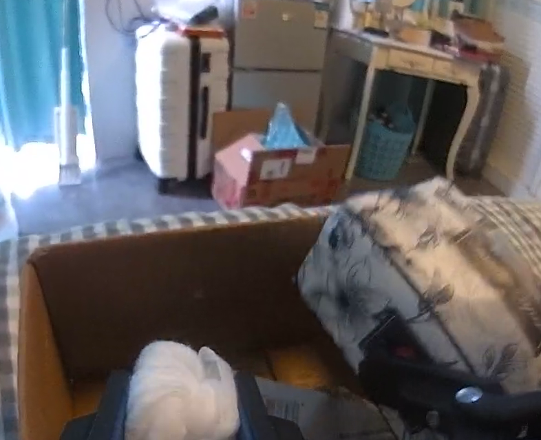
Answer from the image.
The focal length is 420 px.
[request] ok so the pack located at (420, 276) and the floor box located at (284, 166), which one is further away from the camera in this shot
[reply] floor box
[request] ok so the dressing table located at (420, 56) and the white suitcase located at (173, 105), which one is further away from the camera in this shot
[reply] dressing table
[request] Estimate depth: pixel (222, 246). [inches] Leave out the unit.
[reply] 7.0
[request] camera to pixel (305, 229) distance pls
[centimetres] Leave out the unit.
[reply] 19.2
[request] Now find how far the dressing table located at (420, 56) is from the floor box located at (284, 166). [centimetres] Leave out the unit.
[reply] 93.3
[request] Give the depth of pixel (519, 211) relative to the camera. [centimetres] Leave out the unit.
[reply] 50.1
